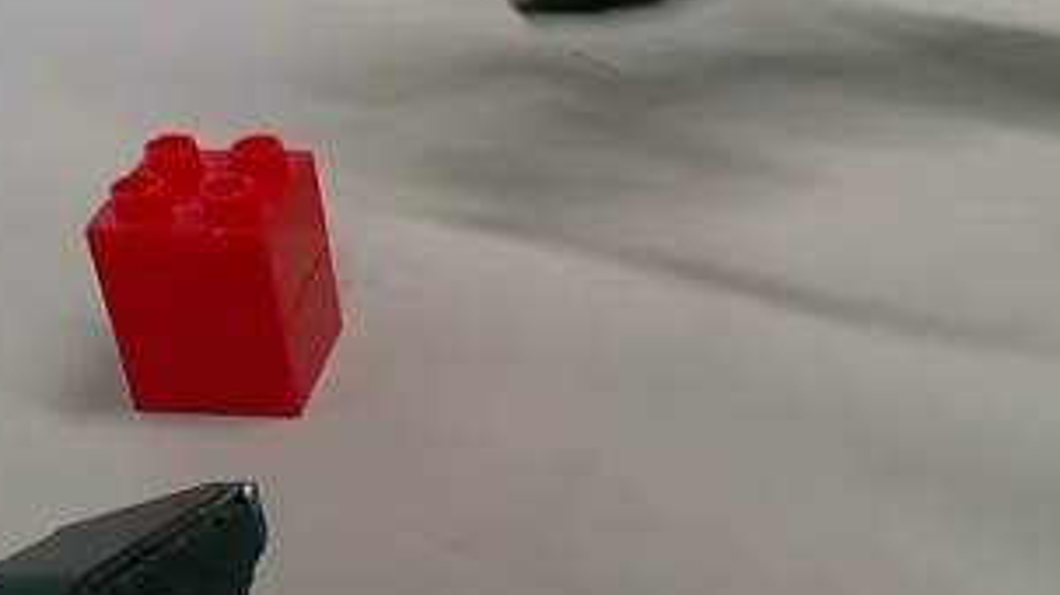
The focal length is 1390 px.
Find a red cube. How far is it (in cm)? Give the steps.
Location: (218, 278)
Edge pixels: (215, 148), (215, 414)
Span in pixels = 414 - 148 = 266 px
Actual span ~ 4.6 cm
Distance = focal length * actual span / span in pixels = 1390 * 4.6 / 266 = 24.0 cm
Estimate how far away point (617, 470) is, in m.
0.23
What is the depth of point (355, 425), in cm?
23.8
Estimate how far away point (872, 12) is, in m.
0.39
